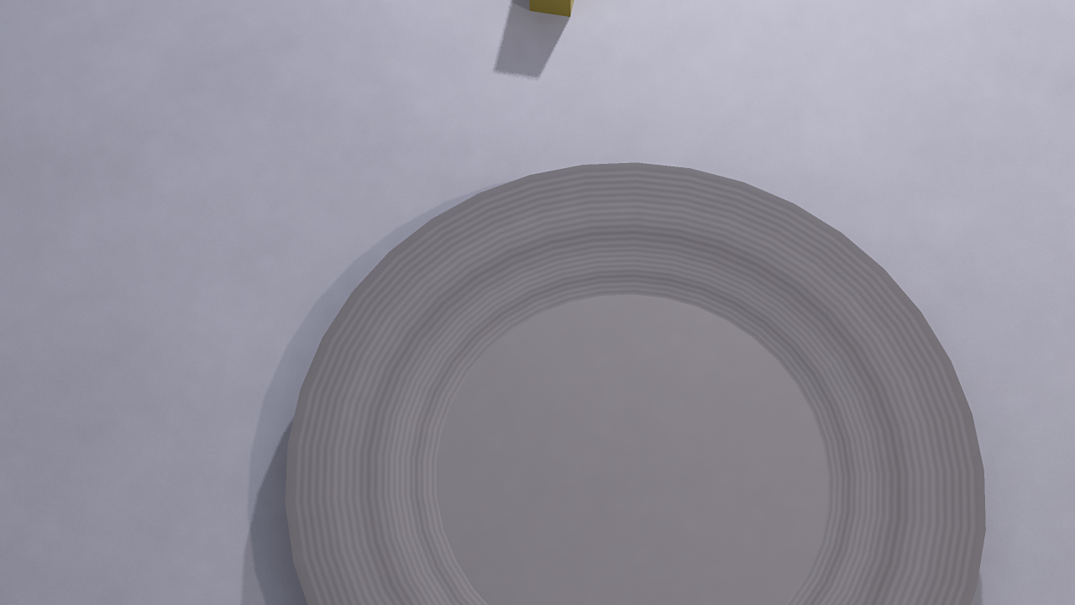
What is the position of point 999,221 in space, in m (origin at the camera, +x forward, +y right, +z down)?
(0.542, 0.198, -0.035)

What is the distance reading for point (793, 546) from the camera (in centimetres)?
47.7

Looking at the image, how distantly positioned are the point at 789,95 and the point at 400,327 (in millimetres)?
208

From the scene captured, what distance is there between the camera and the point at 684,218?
529mm

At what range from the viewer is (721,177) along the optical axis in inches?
20.95

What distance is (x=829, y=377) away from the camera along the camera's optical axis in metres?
0.503

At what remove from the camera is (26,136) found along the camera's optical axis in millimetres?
565

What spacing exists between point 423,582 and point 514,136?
0.204 metres

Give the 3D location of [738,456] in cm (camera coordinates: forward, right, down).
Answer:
(49.2, 7.8, 6.0)

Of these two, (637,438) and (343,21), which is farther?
(343,21)

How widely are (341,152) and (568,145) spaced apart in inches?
3.96

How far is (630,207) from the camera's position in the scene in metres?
0.531

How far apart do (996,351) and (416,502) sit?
242 millimetres

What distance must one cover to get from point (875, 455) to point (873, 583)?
50 millimetres

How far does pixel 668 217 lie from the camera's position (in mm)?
529

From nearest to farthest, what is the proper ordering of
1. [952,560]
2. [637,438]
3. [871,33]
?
1. [952,560]
2. [637,438]
3. [871,33]

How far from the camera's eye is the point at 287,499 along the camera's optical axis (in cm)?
47.2

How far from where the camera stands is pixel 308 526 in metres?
0.468

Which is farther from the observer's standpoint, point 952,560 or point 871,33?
point 871,33

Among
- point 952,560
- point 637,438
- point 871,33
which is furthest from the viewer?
point 871,33

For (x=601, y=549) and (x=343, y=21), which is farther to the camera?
(x=343, y=21)

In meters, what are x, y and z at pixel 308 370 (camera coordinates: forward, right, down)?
(0.495, -0.089, 0.026)

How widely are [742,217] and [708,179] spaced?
22 millimetres
